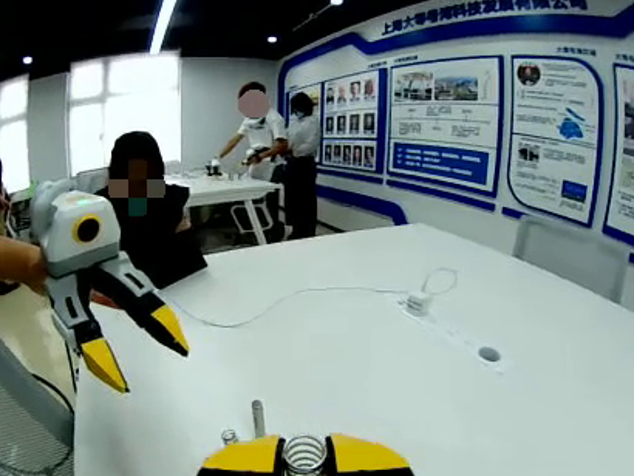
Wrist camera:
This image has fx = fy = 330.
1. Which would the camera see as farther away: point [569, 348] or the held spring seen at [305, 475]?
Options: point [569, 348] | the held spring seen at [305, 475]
point [569, 348]
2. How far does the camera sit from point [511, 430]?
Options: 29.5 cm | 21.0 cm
29.5 cm
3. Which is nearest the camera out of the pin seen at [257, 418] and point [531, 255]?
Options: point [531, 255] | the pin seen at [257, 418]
the pin seen at [257, 418]
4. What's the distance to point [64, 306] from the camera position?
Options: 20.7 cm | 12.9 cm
20.7 cm
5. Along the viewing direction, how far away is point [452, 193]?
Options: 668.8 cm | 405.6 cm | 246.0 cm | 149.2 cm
246.0 cm
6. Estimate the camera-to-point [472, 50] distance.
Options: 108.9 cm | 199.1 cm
199.1 cm
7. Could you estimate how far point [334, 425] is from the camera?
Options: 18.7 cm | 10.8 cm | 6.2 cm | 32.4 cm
32.4 cm
